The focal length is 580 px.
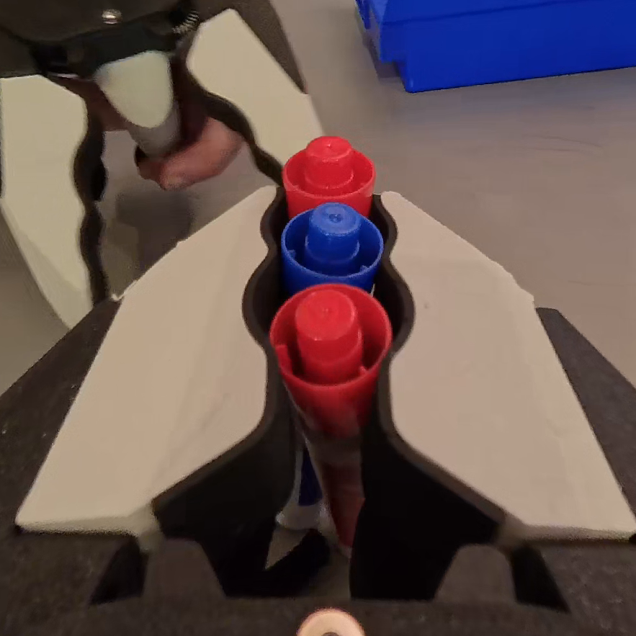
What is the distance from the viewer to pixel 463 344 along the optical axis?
8.6 cm

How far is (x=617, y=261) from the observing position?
252 millimetres

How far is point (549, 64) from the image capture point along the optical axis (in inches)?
14.25

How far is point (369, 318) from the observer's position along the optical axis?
9.3cm

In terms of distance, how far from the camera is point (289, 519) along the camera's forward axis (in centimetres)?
18.1

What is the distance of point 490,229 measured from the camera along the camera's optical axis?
27.5 cm

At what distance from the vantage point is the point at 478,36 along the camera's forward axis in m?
0.342

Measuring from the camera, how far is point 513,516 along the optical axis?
66mm

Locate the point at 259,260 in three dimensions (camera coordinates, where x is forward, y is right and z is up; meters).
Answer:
(0.101, -0.010, 0.011)

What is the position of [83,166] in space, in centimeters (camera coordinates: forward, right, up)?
(19.2, -7.9, 5.3)

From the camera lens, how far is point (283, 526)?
18.6 centimetres
